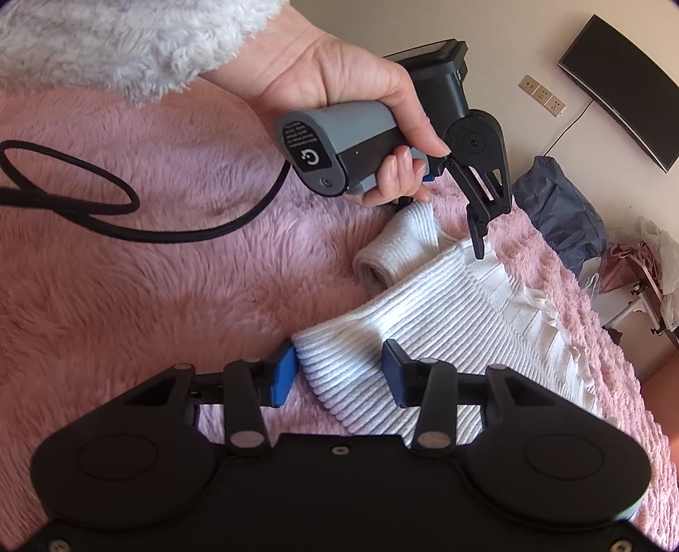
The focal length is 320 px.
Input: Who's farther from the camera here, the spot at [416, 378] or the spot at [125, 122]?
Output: the spot at [125, 122]
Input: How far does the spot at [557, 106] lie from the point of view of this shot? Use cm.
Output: about 114.7 centimetres
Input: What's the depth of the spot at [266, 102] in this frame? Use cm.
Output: about 12.1 centimetres
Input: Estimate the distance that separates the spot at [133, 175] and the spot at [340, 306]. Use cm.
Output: about 15.3 centimetres
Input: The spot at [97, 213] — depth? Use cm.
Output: about 13.2 centimetres
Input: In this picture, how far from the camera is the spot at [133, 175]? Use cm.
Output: about 15.8 centimetres
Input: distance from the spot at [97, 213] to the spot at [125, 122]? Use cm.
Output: about 10.5 centimetres
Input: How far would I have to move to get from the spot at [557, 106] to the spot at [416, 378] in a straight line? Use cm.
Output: about 174.3 centimetres
